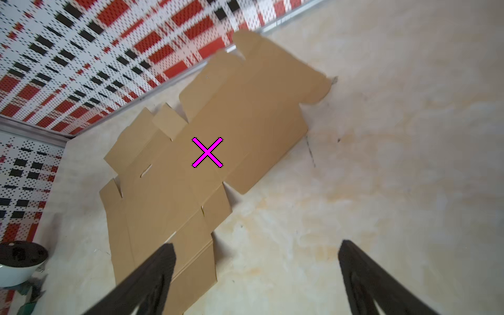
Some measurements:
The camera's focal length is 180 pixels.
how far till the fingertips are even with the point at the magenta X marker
8.1 in

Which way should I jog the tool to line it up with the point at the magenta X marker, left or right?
Left

